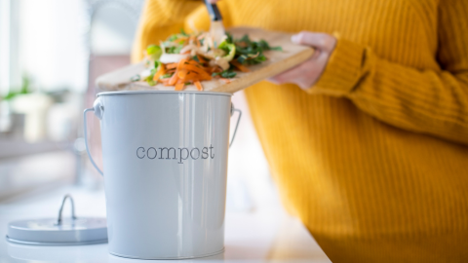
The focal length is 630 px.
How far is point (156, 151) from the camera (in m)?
0.861
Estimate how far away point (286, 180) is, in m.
1.449
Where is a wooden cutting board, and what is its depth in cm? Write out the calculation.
Position in the image: (238, 82)
Edges: (99, 88), (312, 51)
Size in the image = √((312 - 99)² + (88 - 51)²) = 216 px
Actual size ≈ 37.3 cm
Distance = focal length · actual size / size in the image = 630 · 37.3 / 216 = 108.8 cm
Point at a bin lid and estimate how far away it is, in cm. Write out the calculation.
Position in the image: (58, 230)
Edges: (7, 232), (106, 228)
Size in the image = √((106 - 7)² + (232 - 228)²) = 99 px
Actual size ≈ 15.4 cm
Distance = focal length · actual size / size in the image = 630 · 15.4 / 99 = 98.0 cm
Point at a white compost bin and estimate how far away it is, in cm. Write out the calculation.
Position in the image: (164, 170)
Edges: (162, 93), (168, 258)
Size in the image = √((168 - 162)² + (258 - 93)²) = 165 px
Actual size ≈ 23.0 cm
Distance = focal length · actual size / size in the image = 630 · 23.0 / 165 = 87.8 cm
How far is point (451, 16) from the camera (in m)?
1.283
